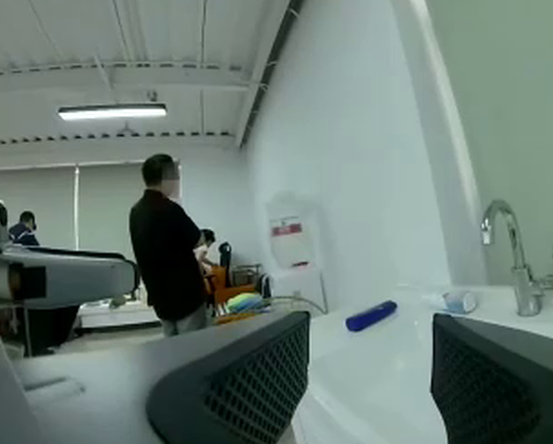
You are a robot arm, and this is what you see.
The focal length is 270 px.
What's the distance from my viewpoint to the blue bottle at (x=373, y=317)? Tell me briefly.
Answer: The blue bottle at (x=373, y=317) has a depth from the camera of 71.3 cm.
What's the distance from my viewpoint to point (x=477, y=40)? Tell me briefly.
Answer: Point (x=477, y=40) has a depth from the camera of 57.4 cm.
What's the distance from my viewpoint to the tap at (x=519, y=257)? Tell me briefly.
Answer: The tap at (x=519, y=257) has a depth from the camera of 40.5 cm.
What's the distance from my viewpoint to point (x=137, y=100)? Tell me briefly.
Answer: Point (x=137, y=100) has a depth from the camera of 320.4 cm.
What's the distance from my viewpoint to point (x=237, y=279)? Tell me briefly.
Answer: Point (x=237, y=279) has a depth from the camera of 408.8 cm.
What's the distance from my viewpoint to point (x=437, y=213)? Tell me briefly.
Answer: Point (x=437, y=213) has a depth from the camera of 69.0 cm.
